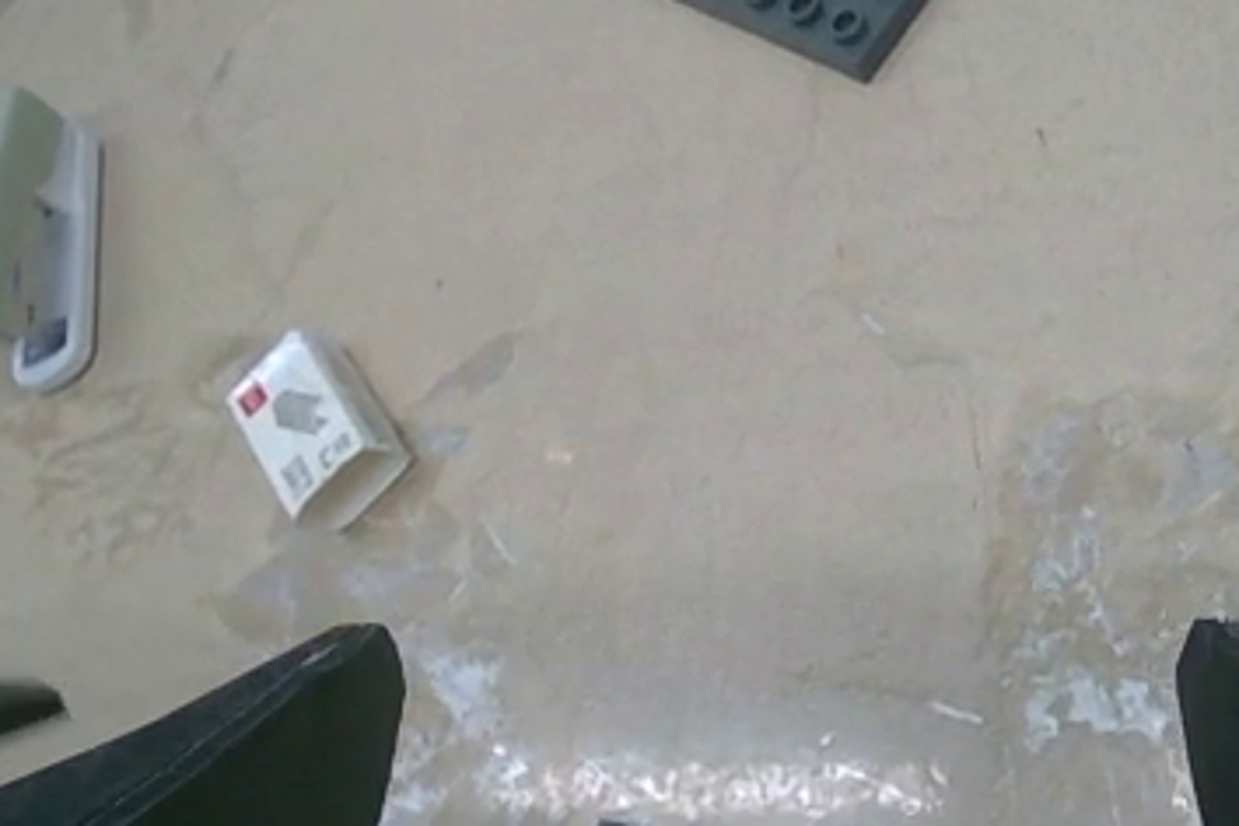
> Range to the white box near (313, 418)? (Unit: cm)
38.2 cm
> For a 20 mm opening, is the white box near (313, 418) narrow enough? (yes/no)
no
